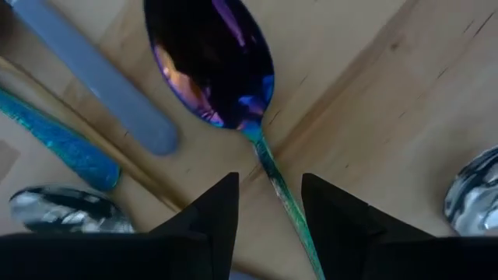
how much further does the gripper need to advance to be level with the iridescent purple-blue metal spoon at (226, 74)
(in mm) Approx. 6mm.
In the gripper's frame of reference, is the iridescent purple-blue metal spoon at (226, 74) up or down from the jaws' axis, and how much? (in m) It's 0.047m up in the gripper's frame.
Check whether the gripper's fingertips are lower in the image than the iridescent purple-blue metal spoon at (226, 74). Yes.
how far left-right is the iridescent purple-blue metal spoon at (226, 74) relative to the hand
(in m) From here, 0.020m left.
